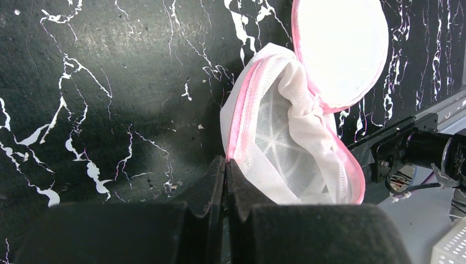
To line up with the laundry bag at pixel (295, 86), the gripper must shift right.
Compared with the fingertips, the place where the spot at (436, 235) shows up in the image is lower.
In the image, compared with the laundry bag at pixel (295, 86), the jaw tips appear lower.
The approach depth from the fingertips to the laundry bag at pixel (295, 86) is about 9.0cm.
